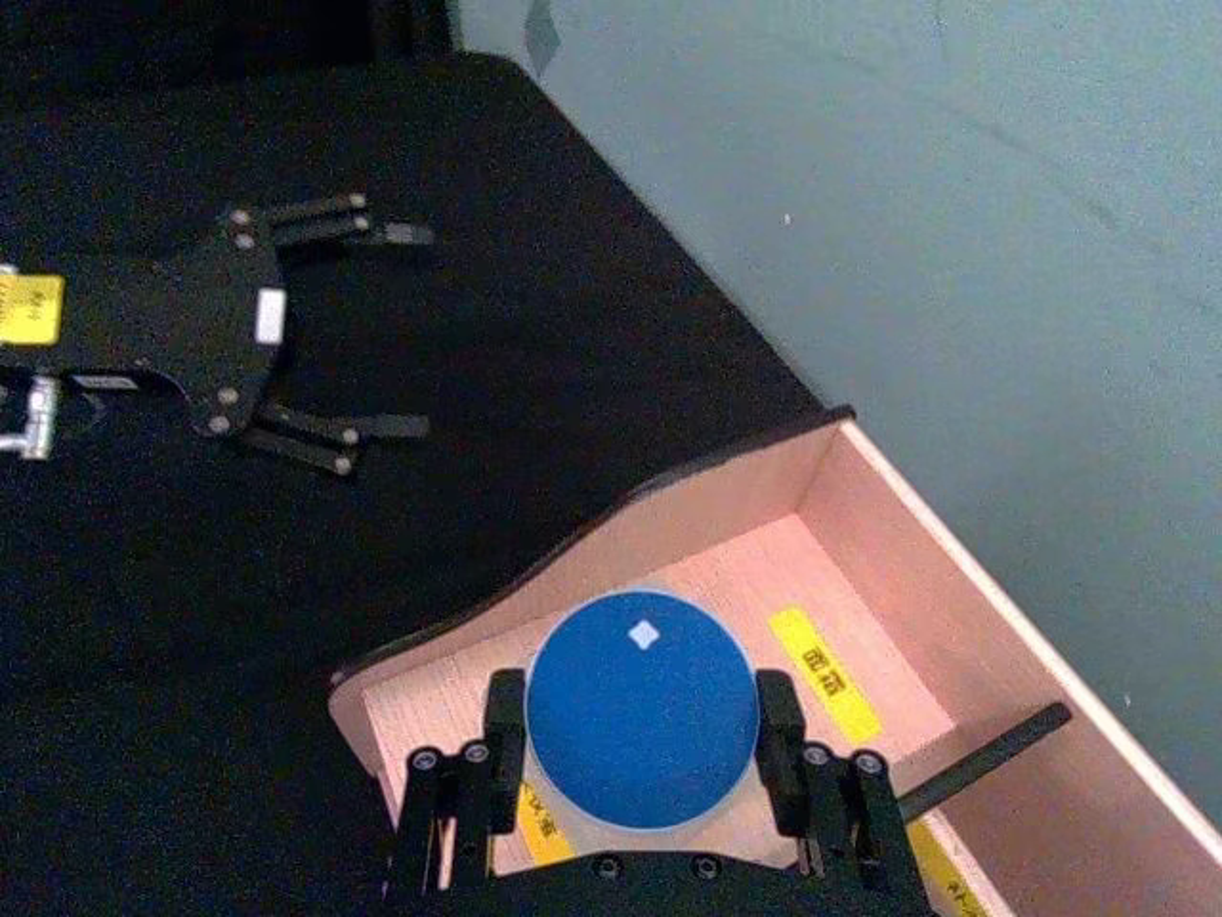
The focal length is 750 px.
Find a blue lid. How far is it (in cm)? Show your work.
Pixel: (642, 715)
Edges: (641, 591), (641, 828)
Apparent size = 828 - 591 = 237 px
True size: about 4.7 cm
Distance from the camera = focal length * true size / apparent size = 750 * 4.7 / 237 = 14.9 cm
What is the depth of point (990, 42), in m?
0.289
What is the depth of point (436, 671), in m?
0.245
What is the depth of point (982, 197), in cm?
31.5
